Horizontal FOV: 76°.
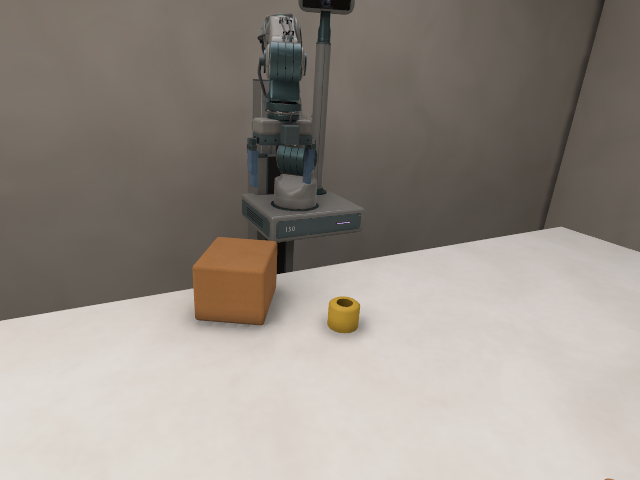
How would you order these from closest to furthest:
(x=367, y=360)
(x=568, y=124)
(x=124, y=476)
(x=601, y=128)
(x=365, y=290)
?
(x=124, y=476), (x=367, y=360), (x=365, y=290), (x=601, y=128), (x=568, y=124)

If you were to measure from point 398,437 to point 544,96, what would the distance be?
2622mm

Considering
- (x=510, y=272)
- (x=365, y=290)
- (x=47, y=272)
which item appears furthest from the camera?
(x=47, y=272)

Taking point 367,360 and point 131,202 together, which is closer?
point 367,360

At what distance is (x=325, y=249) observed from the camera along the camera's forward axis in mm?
2146

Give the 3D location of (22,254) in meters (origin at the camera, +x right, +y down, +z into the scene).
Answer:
(-1.088, 0.053, 1.495)

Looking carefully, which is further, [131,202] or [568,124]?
[568,124]

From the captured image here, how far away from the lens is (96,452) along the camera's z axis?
556 millimetres

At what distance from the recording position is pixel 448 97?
2.195m

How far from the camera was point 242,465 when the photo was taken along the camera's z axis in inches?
21.69

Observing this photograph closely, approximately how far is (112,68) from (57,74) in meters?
0.171

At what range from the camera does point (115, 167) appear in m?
1.544

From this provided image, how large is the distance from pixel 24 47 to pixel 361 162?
1402 millimetres

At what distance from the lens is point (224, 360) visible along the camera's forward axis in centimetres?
75.5

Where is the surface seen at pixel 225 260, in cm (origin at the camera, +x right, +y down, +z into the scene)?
(-19.9, 4.3, 86.1)

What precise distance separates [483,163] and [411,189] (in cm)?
56.1

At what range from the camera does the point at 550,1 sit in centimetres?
231.2

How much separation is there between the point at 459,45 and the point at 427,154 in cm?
56.8

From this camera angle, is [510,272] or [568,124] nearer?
[510,272]

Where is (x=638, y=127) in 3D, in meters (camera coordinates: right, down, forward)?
(1.876, -0.663, 2.406)

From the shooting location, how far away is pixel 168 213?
5.563ft

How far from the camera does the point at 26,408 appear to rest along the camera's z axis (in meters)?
0.620

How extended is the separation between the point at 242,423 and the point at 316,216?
2.637 ft
